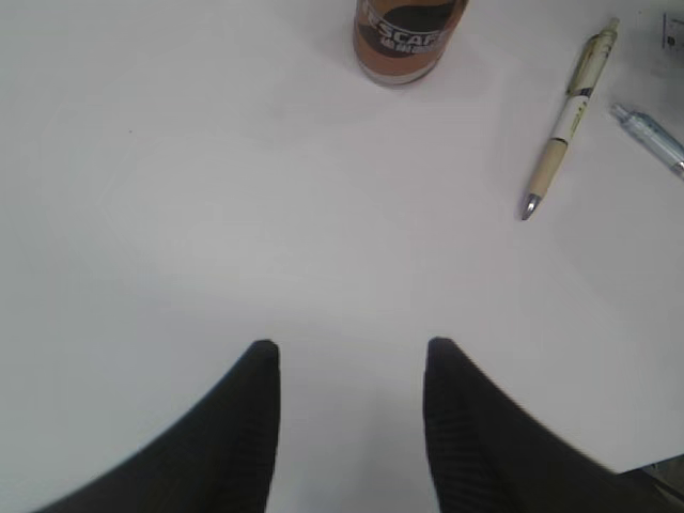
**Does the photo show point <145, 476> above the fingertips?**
No.

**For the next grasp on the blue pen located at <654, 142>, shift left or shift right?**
The answer is right.

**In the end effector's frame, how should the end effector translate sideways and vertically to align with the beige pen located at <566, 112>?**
Shift 13.9 cm right and 2.6 cm up.

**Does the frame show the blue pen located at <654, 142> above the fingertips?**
Yes.

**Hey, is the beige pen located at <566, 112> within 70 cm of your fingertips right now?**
yes

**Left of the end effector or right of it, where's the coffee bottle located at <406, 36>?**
I'm going with right.

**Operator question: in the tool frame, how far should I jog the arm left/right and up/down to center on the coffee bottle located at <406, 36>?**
Go 3.0 cm right and 7.2 cm up.

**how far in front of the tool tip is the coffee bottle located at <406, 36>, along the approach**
19.3 cm in the pointing direction.

